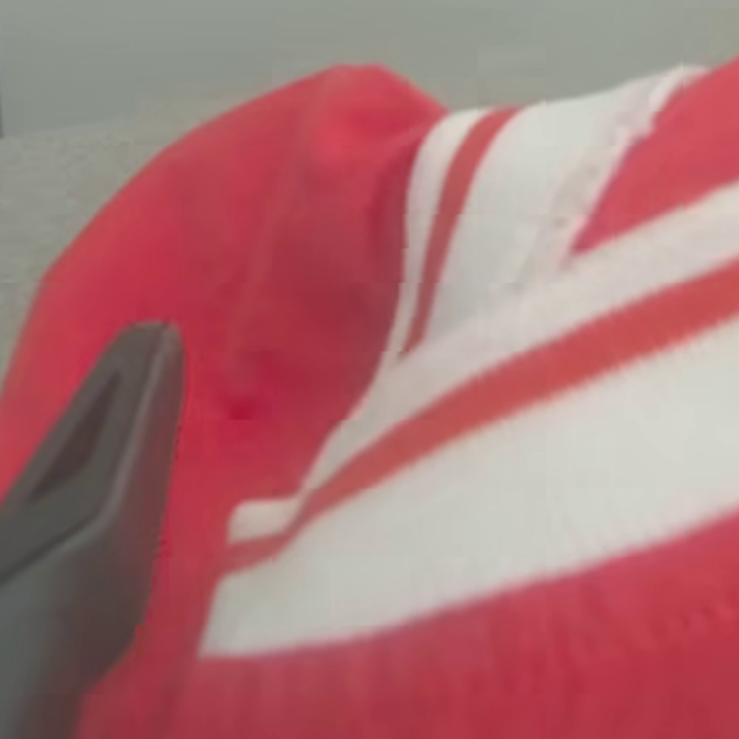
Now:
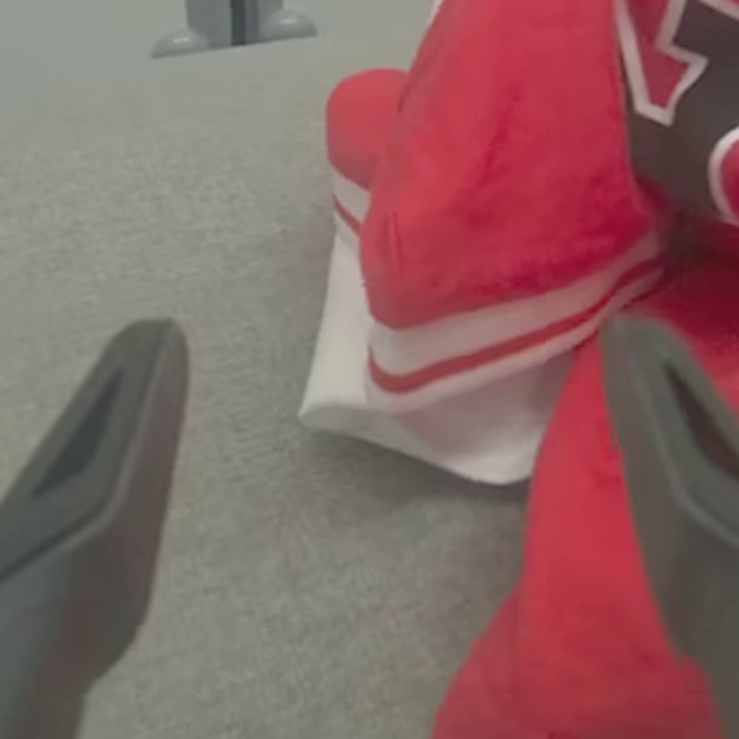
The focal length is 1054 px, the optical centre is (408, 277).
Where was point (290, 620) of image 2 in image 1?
out of view
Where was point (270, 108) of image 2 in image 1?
out of view
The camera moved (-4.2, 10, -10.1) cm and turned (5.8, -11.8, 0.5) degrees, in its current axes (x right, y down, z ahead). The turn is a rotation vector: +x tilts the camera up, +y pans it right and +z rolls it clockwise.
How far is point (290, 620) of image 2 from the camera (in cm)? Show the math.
In image 1: out of view, so can't triangulate
Depth by eye ≈ 17.7 cm
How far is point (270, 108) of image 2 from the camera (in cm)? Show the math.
In image 1: out of view, so can't triangulate
Depth by eye ≈ 33.1 cm
